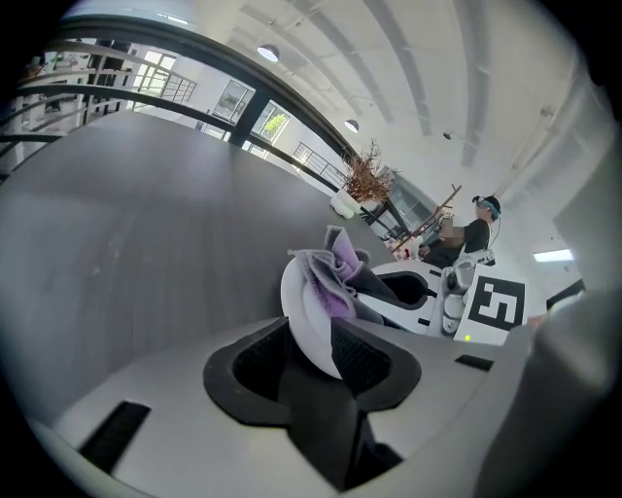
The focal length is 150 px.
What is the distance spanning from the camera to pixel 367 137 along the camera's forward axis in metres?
4.65

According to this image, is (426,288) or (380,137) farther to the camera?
(380,137)

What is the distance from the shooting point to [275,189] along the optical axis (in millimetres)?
330

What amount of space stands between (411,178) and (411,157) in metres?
0.73

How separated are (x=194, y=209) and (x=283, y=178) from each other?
1.115ft

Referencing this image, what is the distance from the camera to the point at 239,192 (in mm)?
221

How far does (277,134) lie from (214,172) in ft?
28.66

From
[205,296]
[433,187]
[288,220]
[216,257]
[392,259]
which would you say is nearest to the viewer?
[205,296]

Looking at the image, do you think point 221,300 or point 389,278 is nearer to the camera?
point 221,300

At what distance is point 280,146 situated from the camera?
279.52 inches

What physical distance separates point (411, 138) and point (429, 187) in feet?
5.75

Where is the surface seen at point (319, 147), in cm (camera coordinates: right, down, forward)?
(38.2, -464.3, 617.7)

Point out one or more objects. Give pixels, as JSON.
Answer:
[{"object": "plate", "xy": [302, 311]}]

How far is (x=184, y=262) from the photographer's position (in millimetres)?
97

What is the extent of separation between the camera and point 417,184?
3797 mm

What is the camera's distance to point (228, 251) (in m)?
0.14

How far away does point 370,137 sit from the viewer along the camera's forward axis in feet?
15.02

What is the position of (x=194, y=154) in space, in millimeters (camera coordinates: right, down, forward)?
(-217, -172, 206)
